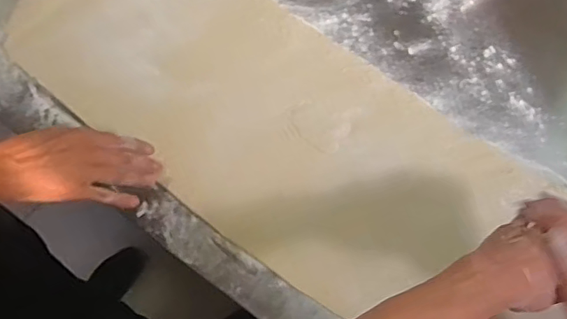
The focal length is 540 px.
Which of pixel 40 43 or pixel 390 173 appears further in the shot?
pixel 40 43

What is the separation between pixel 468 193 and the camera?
0.68 meters

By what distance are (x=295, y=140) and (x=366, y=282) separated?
234 millimetres

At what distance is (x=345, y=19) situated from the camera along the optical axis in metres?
0.87

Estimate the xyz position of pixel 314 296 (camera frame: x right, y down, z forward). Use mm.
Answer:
(40, 175, 678)

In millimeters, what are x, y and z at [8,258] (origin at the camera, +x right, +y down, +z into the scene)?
(-497, 190, 1114)

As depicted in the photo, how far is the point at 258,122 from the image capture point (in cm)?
81.3

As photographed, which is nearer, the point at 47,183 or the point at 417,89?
the point at 47,183

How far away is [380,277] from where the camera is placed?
66.6 cm

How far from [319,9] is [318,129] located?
22.1 cm

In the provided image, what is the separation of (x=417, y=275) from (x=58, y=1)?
0.72 m

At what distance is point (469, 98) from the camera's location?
773 millimetres

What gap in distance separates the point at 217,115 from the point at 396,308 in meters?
0.51

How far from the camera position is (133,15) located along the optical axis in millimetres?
930

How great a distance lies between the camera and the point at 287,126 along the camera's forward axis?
801 millimetres

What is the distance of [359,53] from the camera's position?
2.771ft

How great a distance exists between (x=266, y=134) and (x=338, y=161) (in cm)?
11.7

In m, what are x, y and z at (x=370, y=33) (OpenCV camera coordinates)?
(0.139, -0.196, 0.856)

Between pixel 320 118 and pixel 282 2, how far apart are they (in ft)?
0.75

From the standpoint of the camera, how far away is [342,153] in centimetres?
75.8

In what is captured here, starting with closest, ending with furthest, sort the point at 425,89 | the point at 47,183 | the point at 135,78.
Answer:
the point at 47,183 < the point at 425,89 < the point at 135,78

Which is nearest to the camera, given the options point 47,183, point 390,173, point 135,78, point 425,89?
point 47,183

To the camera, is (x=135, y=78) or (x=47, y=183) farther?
(x=135, y=78)
